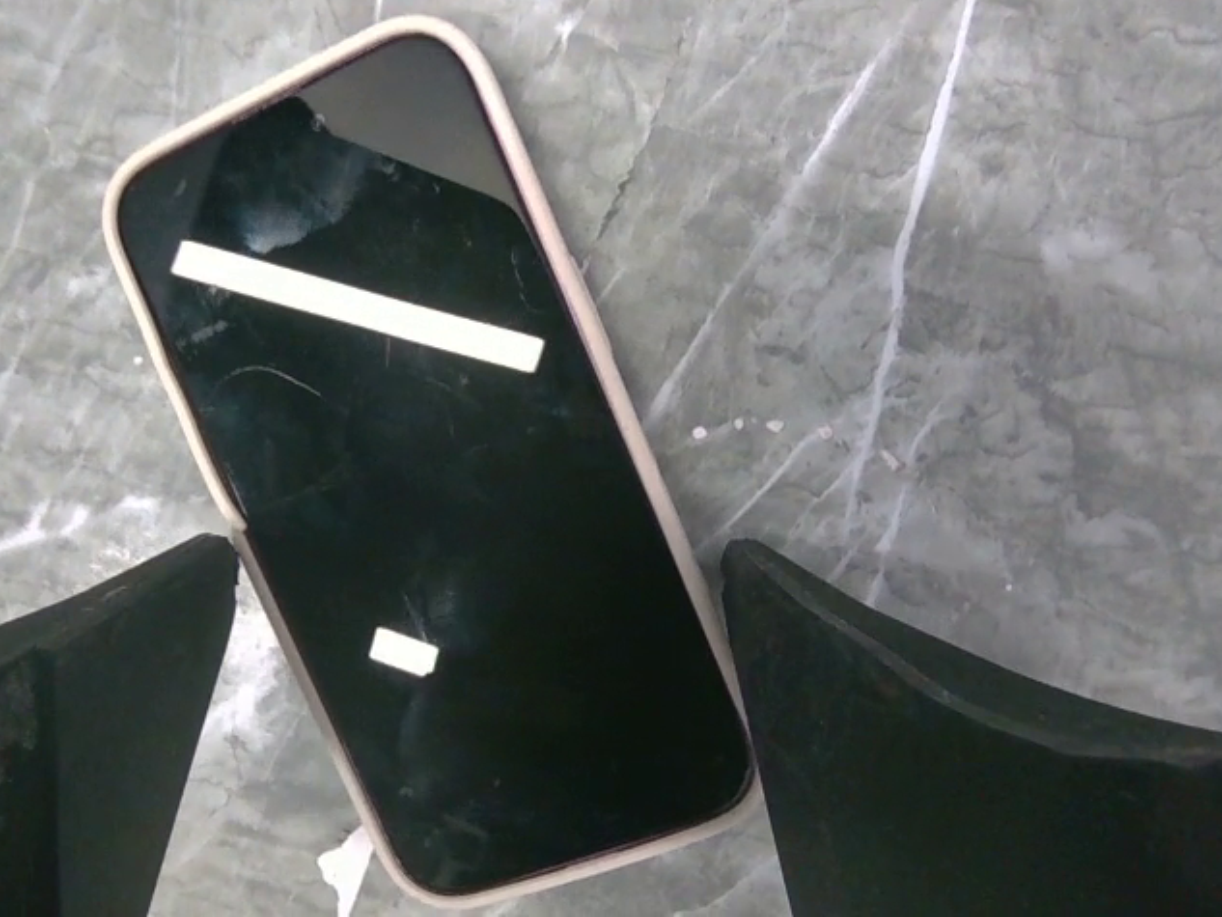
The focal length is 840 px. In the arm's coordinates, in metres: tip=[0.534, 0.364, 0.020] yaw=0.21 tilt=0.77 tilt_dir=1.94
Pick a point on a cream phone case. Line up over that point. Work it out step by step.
Cream phone case: pixel (402, 27)
Going straight down, the gripper lands at: (475, 552)
Error right in the image: about -0.011 m
Error up in the image: about 0.090 m
Image right, in the arm's axes = (cos(yaw), sin(yaw)) = (cos(0.21), sin(0.21)) = (0.978, 0.208)
Image up, in the arm's axes = (-sin(yaw), cos(yaw)) = (-0.208, 0.978)
Move = error right * image right + error up * image up = -0.011 * (0.978, 0.208) + 0.090 * (-0.208, 0.978) = (-0.029, 0.086) m
Goal = tip + move = (0.534, 0.364) + (-0.029, 0.086) = (0.505, 0.450) m
Distance to move = sqrt((-0.029)^2 + 0.086^2) = 0.091 m
Lined up before moving (within 0.02 m)? 0.091 >= 0.02, so no
